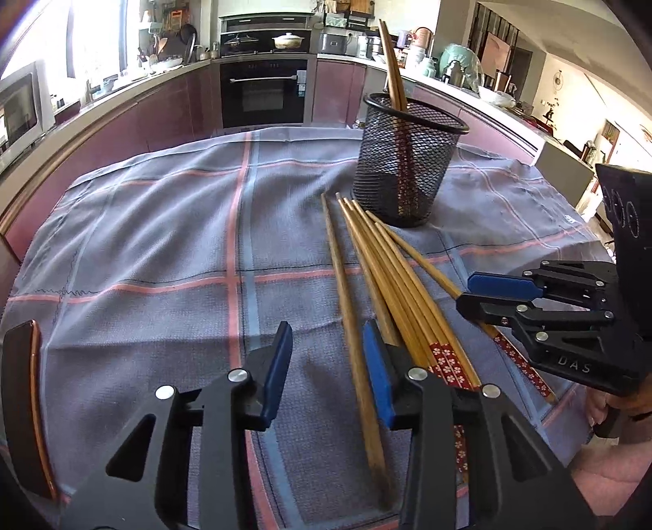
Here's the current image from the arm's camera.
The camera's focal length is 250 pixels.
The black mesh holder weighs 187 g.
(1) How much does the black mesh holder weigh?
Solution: 187 g
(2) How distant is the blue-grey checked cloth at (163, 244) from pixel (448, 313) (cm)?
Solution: The distance is about 20.9 centimetres.
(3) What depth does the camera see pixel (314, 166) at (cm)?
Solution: Somewhere near 25.4 centimetres.
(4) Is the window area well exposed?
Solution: No, the window at the upper left is overexposed and washed out.
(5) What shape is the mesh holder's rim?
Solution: Round
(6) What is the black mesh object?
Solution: A wire mesh cup
